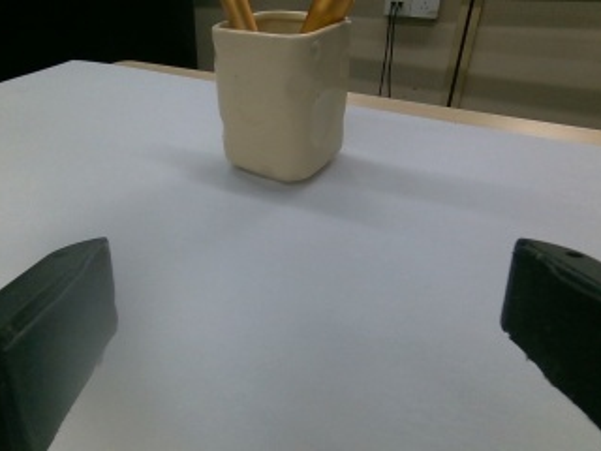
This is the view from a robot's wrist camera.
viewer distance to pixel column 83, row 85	52.5 cm
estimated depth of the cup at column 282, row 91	26.9 cm
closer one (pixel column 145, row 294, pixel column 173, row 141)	pixel column 145, row 294
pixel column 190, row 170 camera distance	33.8 cm
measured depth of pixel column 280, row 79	26.5 cm
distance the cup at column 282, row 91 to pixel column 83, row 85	39.2 cm
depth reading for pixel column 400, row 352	19.5 cm
